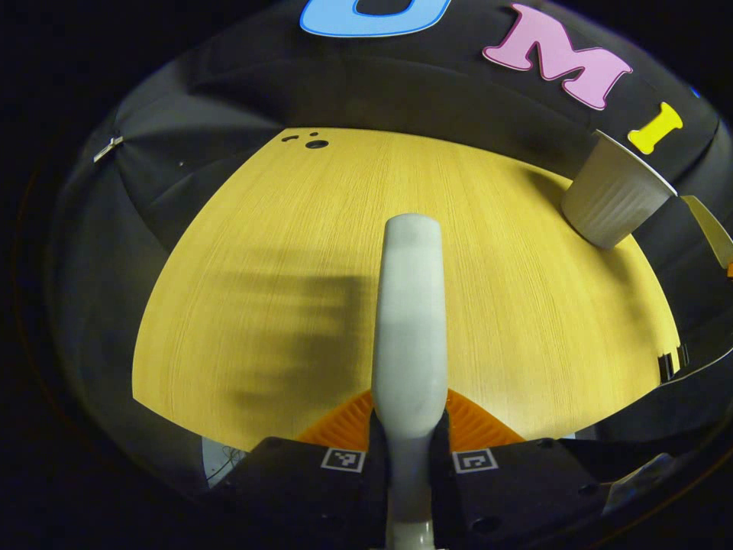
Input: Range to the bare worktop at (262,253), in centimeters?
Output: That's 30.1 cm.
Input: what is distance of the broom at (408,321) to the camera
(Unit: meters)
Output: Around 0.117 m.
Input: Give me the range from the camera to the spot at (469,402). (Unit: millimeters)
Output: Depth: 106 mm.
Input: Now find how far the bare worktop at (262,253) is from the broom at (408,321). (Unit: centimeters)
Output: 25.0 cm or so.
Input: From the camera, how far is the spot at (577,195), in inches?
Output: 13.0 in from the camera.
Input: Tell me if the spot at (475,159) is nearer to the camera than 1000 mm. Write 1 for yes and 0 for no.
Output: 1
